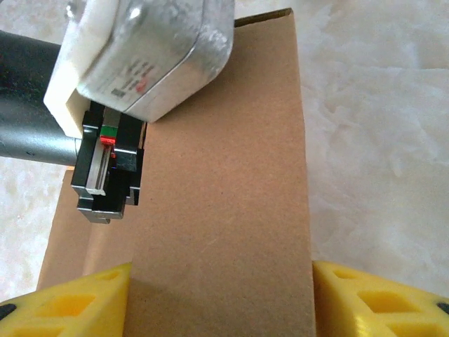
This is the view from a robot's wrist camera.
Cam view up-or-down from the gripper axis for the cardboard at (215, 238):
Up.
